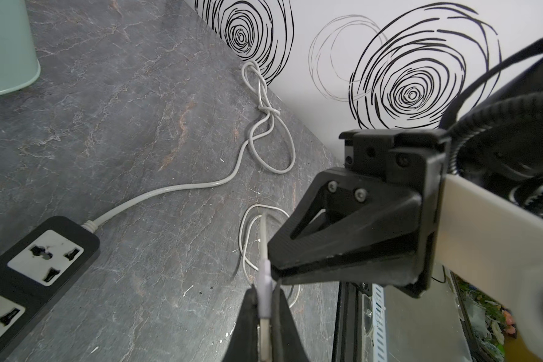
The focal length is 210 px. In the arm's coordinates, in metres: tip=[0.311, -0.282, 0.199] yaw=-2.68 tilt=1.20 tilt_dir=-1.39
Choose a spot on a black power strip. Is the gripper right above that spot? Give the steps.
Black power strip: at (22, 284)
Where the gripper would land: (163, 325)
Error right in the image ~ -0.119 m
Error up in the image ~ 0.020 m
Image right, in the arm's axes = (cos(yaw), sin(yaw)) = (cos(-2.68), sin(-2.68)) = (-0.895, -0.445)
Image up, in the arm's axes = (-sin(yaw), cos(yaw)) = (0.445, -0.895)
Move = error right * image right + error up * image up = -0.119 * (-0.895, -0.445) + 0.020 * (0.445, -0.895) = (0.115, 0.035) m
Target = tip + move = (0.311, -0.282) + (0.115, 0.035) = (0.426, -0.247) m
Length of the move = sqrt(0.115**2 + 0.035**2) = 0.120 m
Lined up (within 0.02 m)? 0.120 >= 0.02, so no
